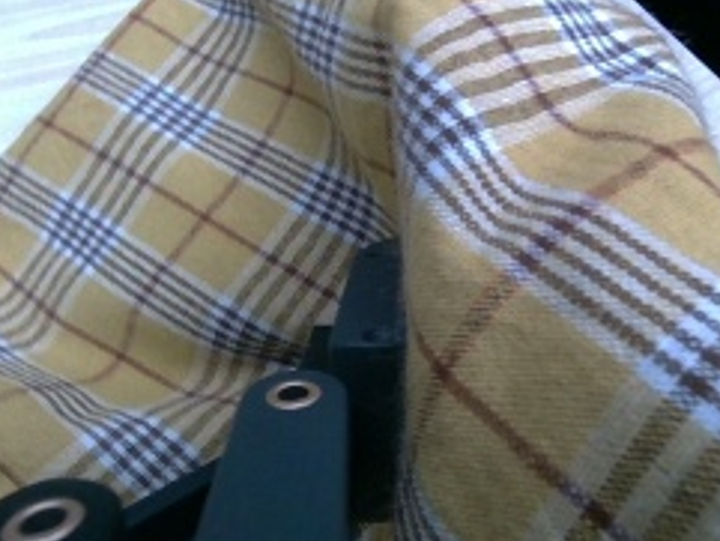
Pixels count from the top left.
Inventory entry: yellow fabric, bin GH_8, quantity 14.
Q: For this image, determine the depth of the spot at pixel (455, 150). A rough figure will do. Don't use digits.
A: eight centimetres
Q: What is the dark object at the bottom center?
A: It is part of the robot's gripper.
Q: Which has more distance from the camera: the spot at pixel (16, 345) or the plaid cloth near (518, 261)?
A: the spot at pixel (16, 345)
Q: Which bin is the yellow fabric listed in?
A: The yellow fabric is listed in bin GH_8.
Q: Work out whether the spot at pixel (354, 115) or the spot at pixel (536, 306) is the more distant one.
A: the spot at pixel (354, 115)
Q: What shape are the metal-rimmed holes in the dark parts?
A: The metal-rimmed holes are round.
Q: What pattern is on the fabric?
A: A plaid pattern
